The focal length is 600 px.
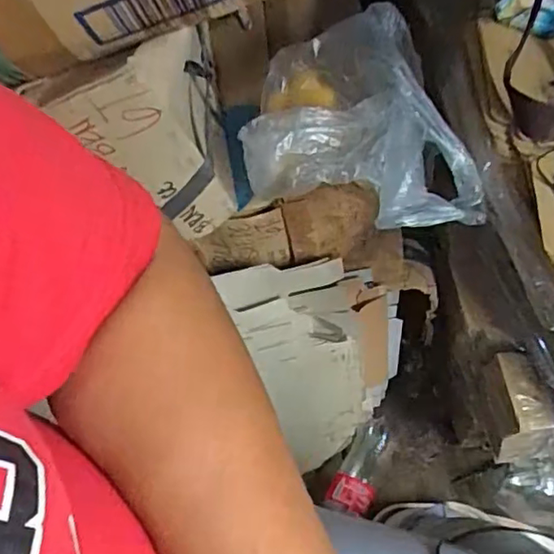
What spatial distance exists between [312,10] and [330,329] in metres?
0.391

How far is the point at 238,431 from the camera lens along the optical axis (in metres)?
0.255

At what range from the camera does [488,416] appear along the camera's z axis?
2.179 ft

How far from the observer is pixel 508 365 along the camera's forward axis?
58.1cm

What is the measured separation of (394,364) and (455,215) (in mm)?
353

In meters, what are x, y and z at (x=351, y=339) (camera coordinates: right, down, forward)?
(0.079, 0.067, 0.628)

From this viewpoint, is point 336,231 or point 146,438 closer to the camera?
point 146,438

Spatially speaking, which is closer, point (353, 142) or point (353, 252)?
point (353, 142)

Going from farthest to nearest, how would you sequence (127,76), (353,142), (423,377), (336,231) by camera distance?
(423,377)
(336,231)
(353,142)
(127,76)

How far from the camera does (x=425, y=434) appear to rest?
76.0 centimetres

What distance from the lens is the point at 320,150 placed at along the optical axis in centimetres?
45.9

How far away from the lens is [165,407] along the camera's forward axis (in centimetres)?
25.7

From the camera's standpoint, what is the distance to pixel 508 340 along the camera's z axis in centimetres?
60.2

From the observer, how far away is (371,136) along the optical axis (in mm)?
451

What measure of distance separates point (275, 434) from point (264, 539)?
0.043 metres

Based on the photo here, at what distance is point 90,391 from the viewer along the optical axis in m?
0.252

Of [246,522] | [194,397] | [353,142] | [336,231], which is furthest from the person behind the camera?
[336,231]

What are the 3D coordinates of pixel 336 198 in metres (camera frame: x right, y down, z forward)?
(0.054, -0.070, 0.530)

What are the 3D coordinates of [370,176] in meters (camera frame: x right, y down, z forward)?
(0.069, -0.074, 0.434)

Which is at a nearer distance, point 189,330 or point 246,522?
point 246,522

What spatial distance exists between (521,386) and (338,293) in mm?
205

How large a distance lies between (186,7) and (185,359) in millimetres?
270

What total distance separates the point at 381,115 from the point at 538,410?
32.4 centimetres
